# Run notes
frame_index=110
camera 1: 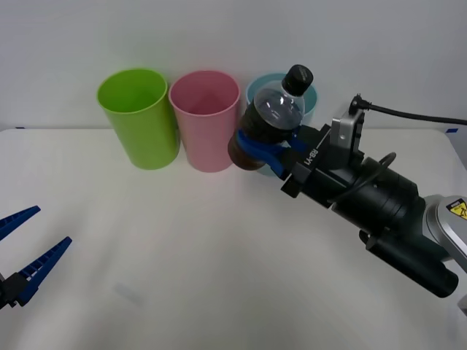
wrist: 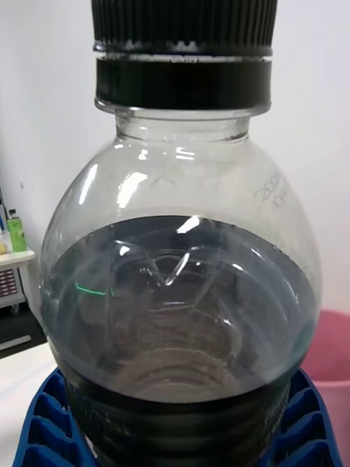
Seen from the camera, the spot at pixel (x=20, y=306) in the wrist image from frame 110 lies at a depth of 3257 mm.
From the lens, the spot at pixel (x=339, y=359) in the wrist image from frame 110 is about 403 mm away.
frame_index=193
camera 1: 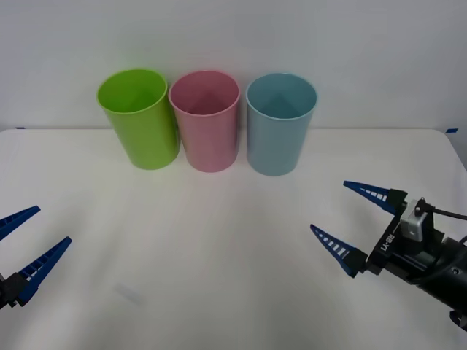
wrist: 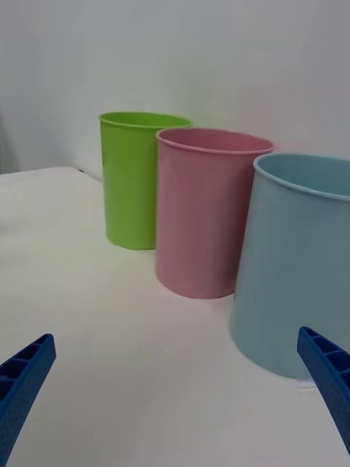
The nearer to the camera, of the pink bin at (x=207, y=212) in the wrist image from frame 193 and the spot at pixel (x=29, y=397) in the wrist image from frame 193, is the spot at pixel (x=29, y=397) in the wrist image from frame 193.
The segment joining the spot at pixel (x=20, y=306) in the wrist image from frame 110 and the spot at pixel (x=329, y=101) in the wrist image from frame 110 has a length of 3478 mm.
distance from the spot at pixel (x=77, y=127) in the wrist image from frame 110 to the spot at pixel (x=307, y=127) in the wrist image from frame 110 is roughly 833 mm
